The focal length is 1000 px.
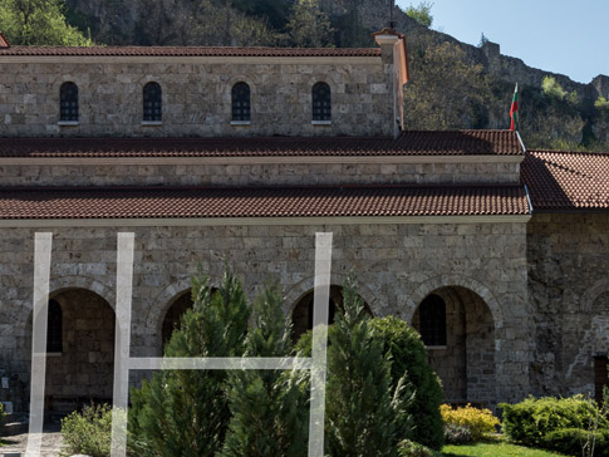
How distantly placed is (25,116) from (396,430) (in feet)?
70.1

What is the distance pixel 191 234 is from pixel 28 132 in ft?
24.6

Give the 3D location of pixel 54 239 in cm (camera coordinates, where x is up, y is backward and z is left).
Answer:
(-28, -2629, 653)

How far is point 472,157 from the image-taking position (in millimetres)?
28224

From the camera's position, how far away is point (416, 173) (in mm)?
28641

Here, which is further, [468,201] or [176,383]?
[468,201]

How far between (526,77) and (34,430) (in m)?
60.1

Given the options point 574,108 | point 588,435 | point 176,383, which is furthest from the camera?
point 574,108

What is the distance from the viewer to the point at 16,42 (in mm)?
53266

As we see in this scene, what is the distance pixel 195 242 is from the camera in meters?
26.2

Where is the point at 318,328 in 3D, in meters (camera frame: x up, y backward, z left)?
(-1.26, -12.62, -0.18)

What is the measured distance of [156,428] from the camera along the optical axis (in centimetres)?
1235

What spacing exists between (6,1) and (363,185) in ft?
113

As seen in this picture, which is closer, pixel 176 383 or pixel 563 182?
pixel 176 383

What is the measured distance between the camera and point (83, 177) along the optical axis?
2881cm

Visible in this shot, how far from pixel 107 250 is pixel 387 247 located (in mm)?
7331

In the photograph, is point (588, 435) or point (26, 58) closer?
point (588, 435)

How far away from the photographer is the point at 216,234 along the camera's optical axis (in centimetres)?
2628

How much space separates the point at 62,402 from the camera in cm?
2766

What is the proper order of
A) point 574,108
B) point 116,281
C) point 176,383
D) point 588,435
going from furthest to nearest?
point 574,108, point 116,281, point 588,435, point 176,383

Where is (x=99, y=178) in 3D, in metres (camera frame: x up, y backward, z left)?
(1.43, -28.81, 5.87)

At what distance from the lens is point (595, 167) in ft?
104

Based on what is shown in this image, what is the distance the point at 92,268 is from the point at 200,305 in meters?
14.1
